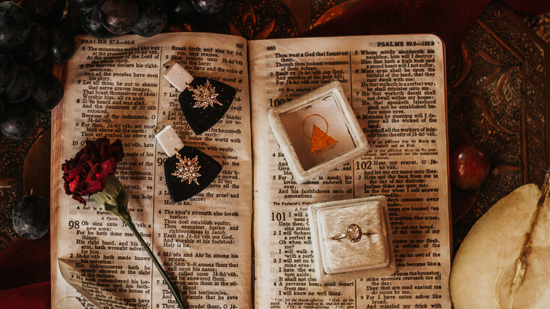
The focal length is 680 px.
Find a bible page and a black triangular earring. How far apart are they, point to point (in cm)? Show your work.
Bible page: pixel (169, 226), depth ≈ 38.9 cm
Black triangular earring: pixel (185, 166), depth ≈ 38.6 cm
Difference in the image plane ≈ 3.6 cm
Depth difference = 38.9 - 38.6 = 0.3 cm
Straight-line distance = sqrt(difference in the image plane^2 + depth difference^2) = sqrt(3.6^2 + 0.3^2) = 3.6 cm
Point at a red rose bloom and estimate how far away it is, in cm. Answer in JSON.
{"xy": [92, 168], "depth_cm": 34.9}
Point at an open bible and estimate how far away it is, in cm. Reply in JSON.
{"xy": [249, 190], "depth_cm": 39.3}
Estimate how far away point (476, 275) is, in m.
0.377
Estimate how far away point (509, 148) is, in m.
0.395
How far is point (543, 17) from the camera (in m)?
0.417
